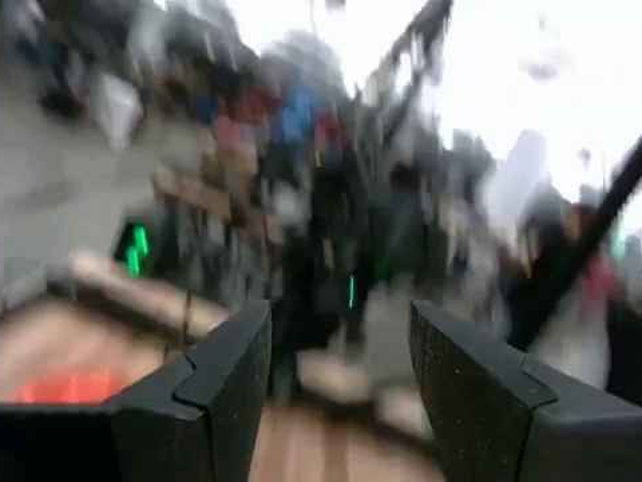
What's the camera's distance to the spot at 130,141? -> Approximately 4.84 m.
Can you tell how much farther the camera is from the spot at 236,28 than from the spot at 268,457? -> Approximately 3.88 m.
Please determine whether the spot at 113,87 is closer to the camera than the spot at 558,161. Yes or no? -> No.
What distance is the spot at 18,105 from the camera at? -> Approximately 4.32 m.
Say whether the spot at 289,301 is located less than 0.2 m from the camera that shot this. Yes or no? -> No.
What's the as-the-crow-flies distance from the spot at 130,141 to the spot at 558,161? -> Approximately 4.42 m.
